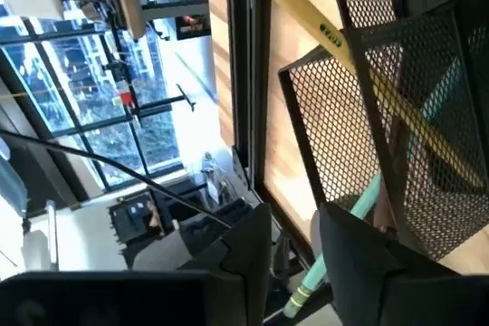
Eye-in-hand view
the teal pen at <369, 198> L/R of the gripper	right
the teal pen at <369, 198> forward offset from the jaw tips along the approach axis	4.4 cm
